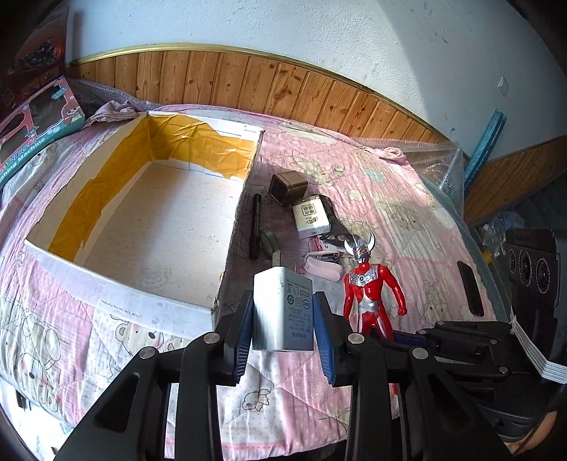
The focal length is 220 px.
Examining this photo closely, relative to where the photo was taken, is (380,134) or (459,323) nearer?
(459,323)

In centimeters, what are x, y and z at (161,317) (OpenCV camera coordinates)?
(-10.4, 6.5, 15.5)

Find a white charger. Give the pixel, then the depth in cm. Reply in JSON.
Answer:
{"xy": [284, 309], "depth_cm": 9.9}

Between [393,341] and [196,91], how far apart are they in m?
0.765

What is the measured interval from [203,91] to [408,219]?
72.6 centimetres

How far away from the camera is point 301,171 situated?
496 millimetres

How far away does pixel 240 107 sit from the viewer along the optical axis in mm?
607

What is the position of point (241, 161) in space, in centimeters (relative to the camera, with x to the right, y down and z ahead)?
(-7.6, -14.3, 37.2)

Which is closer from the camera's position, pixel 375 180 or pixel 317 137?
pixel 375 180

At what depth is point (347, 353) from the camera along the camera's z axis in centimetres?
7.4

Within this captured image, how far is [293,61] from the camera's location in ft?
1.625

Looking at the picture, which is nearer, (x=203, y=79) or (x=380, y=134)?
(x=203, y=79)

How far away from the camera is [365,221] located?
0.455 metres

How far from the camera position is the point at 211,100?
1.871ft

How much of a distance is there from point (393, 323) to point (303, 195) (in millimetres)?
287

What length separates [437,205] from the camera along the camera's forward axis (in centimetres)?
63.4

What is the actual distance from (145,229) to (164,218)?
38 millimetres

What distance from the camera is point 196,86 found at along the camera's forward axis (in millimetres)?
520

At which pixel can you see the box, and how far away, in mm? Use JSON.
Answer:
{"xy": [142, 199], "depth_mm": 316}
